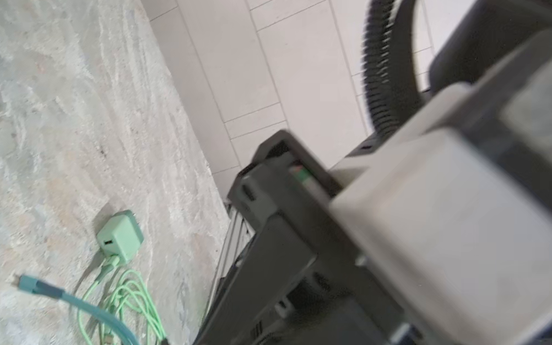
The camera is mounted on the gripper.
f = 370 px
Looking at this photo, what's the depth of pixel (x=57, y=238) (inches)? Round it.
12 in
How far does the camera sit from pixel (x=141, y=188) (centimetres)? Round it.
47 cm
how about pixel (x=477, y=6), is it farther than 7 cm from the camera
yes
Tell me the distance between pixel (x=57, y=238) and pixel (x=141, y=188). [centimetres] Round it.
17 cm
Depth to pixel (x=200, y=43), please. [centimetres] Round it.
68 cm
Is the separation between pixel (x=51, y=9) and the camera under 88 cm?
yes
